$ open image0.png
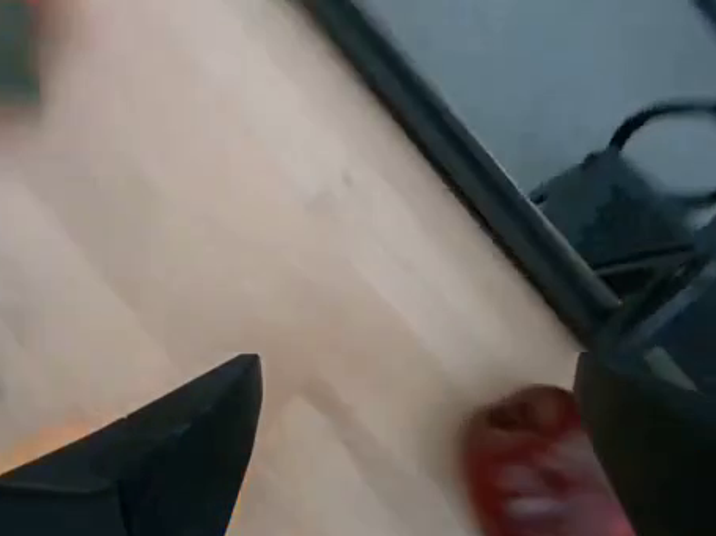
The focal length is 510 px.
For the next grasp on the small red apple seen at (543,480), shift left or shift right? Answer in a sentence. The side of the gripper that the small red apple seen at (543,480) is on is the right.
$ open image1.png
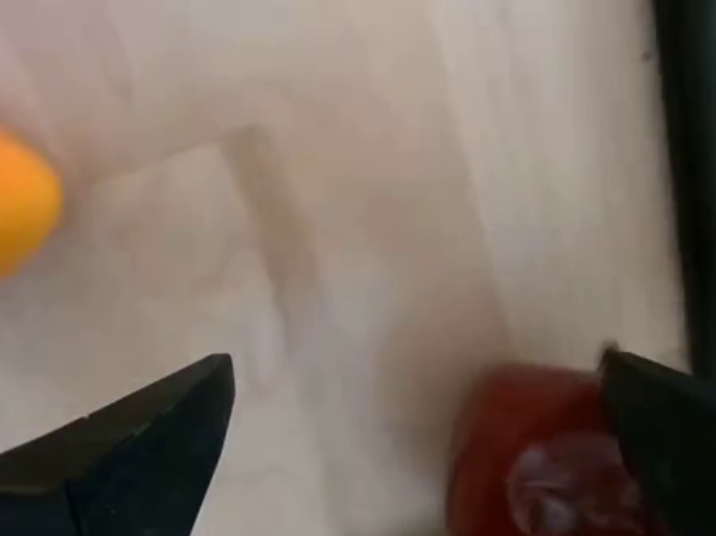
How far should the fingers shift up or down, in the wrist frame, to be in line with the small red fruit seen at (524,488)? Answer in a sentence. On the wrist cam picture, the small red fruit seen at (524,488) is away from where the fingers aim, vertically, by 2.5 cm down.
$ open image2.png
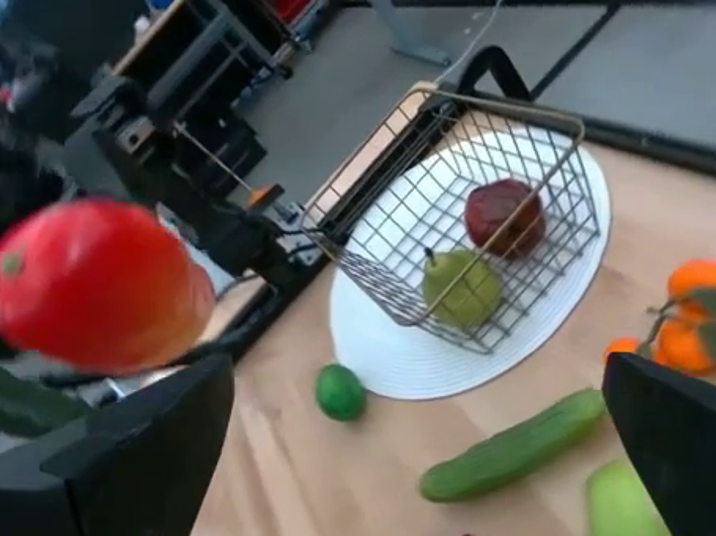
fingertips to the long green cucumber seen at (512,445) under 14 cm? no
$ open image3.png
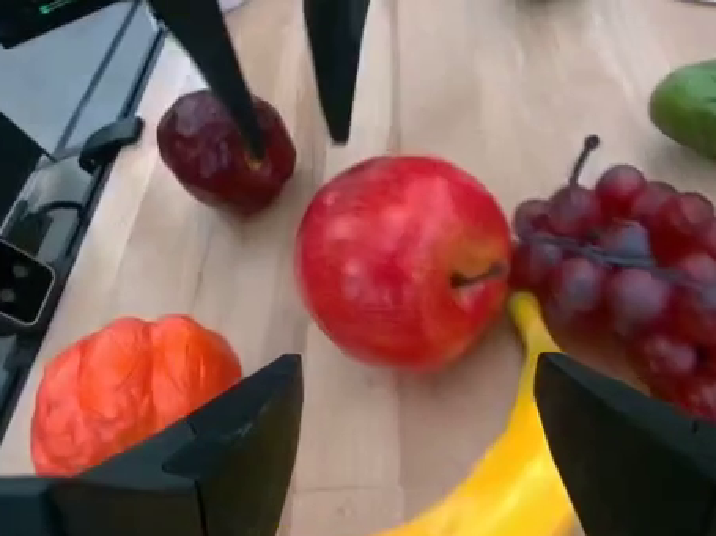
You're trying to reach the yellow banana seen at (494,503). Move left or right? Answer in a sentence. To center on the yellow banana seen at (494,503), the arm must translate right.
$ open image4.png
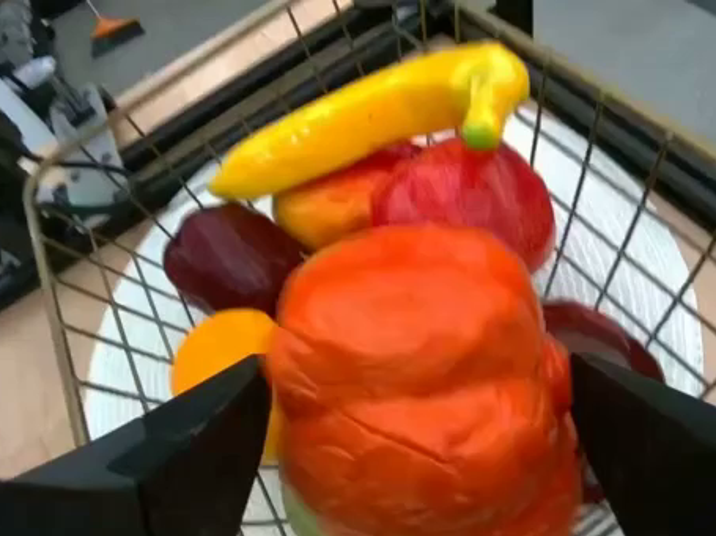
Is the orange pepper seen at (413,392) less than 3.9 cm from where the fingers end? yes
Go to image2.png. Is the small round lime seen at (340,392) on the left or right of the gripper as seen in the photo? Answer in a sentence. With the gripper as reference, the small round lime seen at (340,392) sits to the left.
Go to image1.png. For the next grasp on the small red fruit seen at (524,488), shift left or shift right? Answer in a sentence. To bring the tool in line with the small red fruit seen at (524,488), nudge it right.
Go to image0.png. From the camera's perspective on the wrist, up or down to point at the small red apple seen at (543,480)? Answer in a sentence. For pointing at the small red apple seen at (543,480), the required shift in the wrist image is down.
